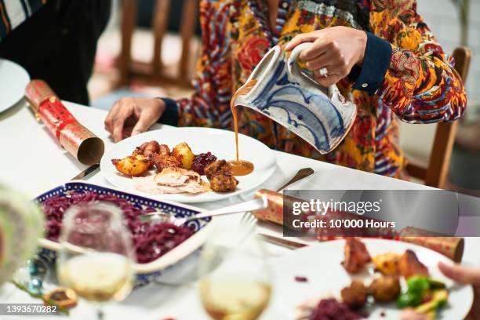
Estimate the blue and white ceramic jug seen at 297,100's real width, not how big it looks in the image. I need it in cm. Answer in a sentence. The span of the blue and white ceramic jug seen at 297,100 from edge to edge is 17.1 cm.
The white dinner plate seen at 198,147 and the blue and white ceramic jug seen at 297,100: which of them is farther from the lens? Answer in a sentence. Of the white dinner plate seen at 198,147 and the blue and white ceramic jug seen at 297,100, the one with the larger depth is the white dinner plate.
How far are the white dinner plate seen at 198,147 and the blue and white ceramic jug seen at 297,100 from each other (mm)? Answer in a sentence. Measured point to point, the white dinner plate seen at 198,147 and the blue and white ceramic jug seen at 297,100 are 284 mm apart.
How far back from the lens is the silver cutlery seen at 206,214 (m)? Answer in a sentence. The silver cutlery seen at 206,214 is at a depth of 1.302 m.
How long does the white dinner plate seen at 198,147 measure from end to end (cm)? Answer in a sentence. At full length, the white dinner plate seen at 198,147 measures close to 30.1 cm.
